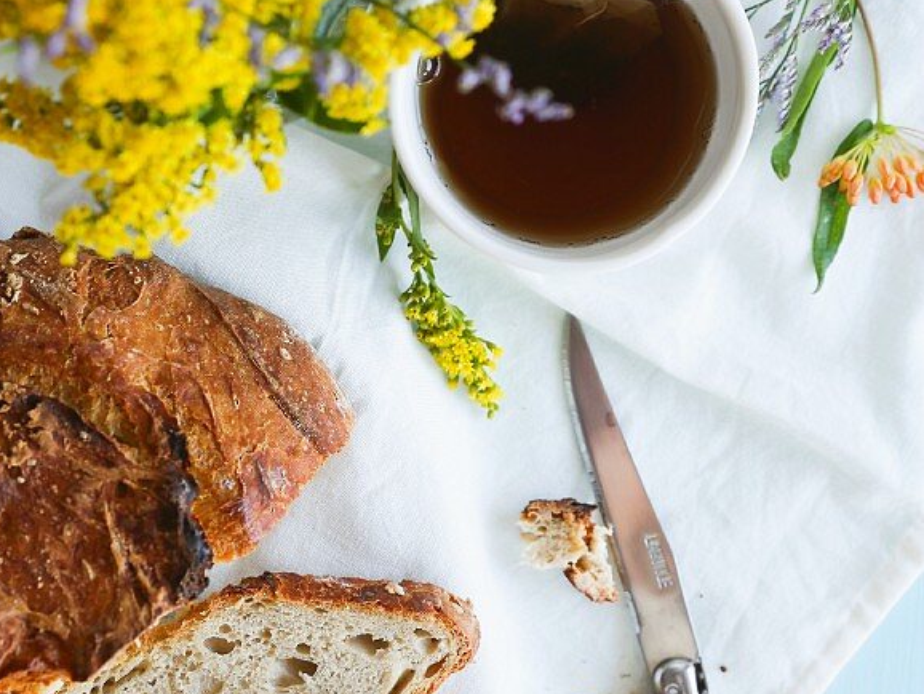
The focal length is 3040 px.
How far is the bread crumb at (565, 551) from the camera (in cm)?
91.0
